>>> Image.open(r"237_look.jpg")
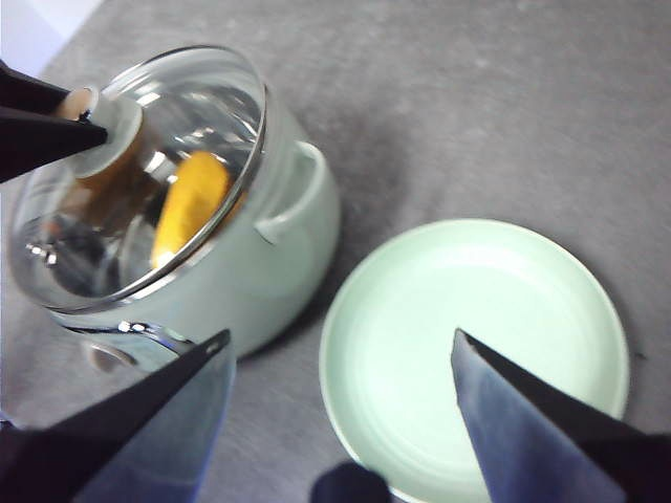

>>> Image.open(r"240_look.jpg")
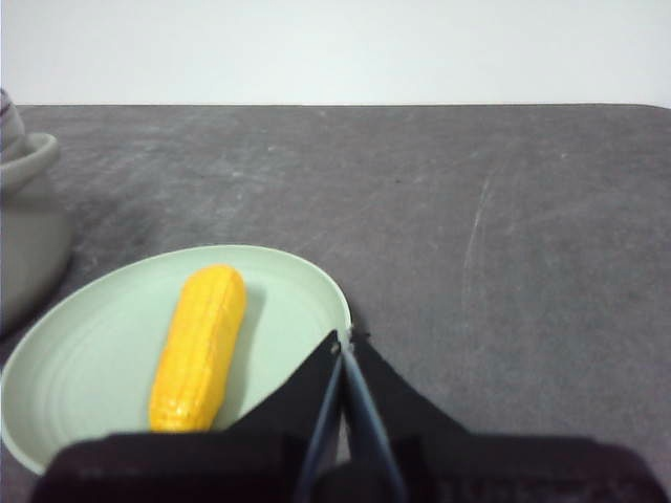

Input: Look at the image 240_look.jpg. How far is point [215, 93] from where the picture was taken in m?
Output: ~0.806 m
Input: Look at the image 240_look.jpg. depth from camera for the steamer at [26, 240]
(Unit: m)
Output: ~0.311 m
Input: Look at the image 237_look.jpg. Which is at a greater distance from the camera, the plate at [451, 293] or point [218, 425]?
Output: the plate at [451, 293]
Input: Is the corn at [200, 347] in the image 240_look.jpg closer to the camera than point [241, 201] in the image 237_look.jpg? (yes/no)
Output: yes
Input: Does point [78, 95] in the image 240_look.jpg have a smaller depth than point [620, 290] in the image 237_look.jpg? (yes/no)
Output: no
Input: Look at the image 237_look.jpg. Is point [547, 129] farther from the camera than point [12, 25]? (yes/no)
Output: no
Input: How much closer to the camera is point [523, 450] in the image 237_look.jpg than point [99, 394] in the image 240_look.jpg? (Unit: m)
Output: 0.188 m
